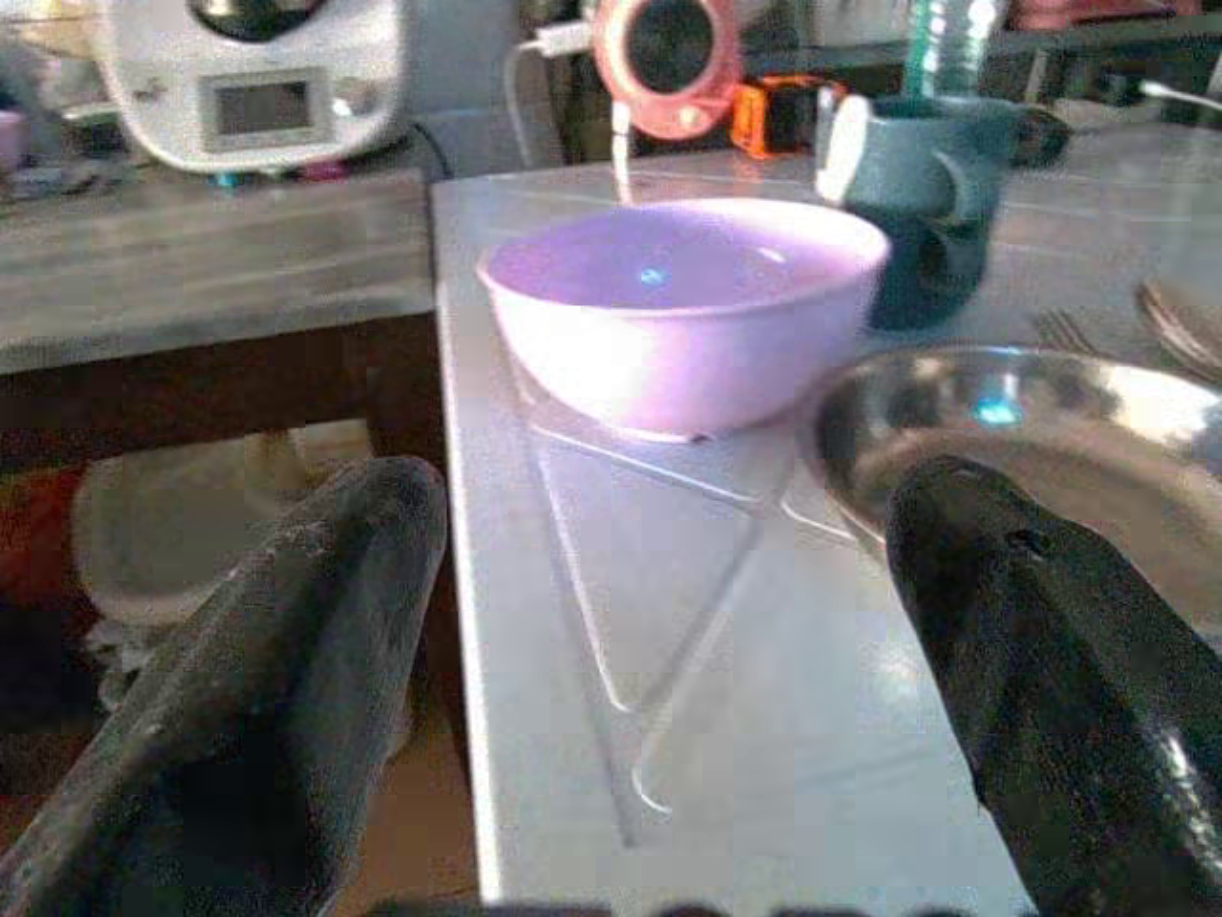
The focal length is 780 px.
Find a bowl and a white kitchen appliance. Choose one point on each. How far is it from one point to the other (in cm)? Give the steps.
Bowl: at (680, 319), depth ≈ 22.0 cm
White kitchen appliance: at (222, 85), depth ≈ 73.4 cm
Offset across the image ≈ 50.6 cm
Depth offset = 73.4 - 22.0 = 51.4 cm
Total distance = sqrt(offset across the image^2 + depth offset^2) = sqrt(50.6^2 + 51.4^2) = 72.1 cm
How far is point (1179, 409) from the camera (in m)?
0.239
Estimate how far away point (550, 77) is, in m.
0.835
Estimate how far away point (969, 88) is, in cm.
74.2
